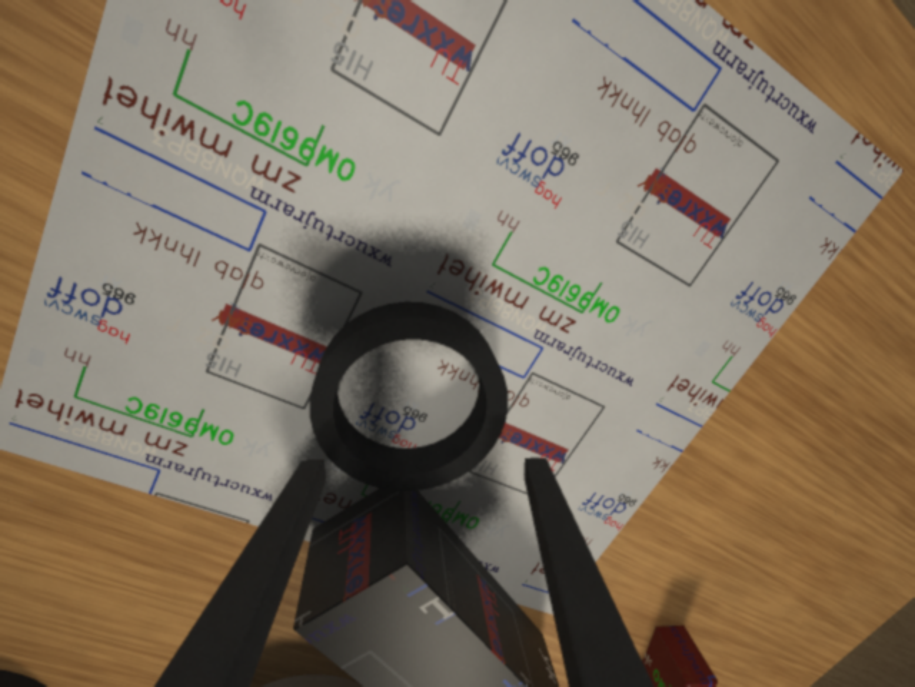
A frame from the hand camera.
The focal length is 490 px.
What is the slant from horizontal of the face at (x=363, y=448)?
Around 90°

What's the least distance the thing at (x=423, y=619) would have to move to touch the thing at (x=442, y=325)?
Around 6 mm

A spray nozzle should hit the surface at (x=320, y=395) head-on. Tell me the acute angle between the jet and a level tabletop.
Around 90°

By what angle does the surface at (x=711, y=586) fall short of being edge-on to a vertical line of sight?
Around 90°

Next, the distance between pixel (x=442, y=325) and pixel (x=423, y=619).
Around 143 mm

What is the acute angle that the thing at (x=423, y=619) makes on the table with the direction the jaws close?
Around 58°

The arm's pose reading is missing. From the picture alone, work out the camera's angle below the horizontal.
Around 66°

